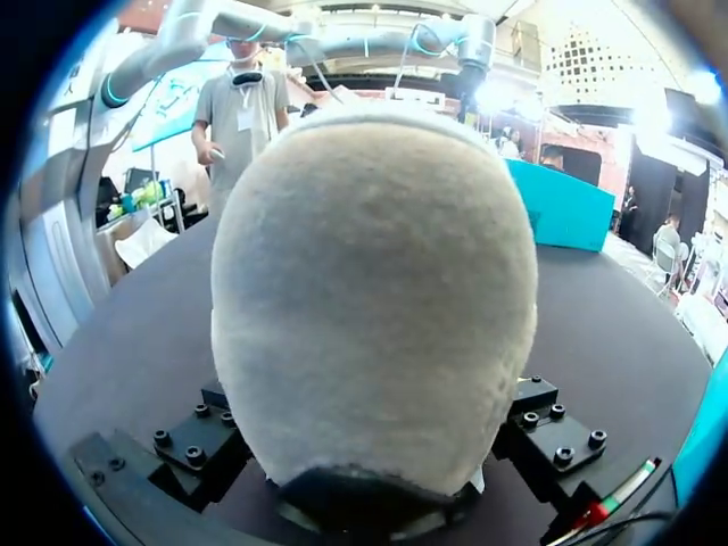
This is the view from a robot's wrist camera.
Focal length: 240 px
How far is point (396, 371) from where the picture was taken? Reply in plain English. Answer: Somewhere near 3.8 cm.
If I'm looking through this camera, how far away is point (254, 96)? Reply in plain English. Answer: Around 68.5 cm.
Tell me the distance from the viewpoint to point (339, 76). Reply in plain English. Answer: 463.6 cm or so.
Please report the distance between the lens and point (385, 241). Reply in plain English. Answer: Point (385, 241) sits about 3.7 cm away.
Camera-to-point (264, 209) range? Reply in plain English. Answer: Roughly 3.8 cm from the viewpoint.
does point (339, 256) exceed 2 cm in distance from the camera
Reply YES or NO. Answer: YES
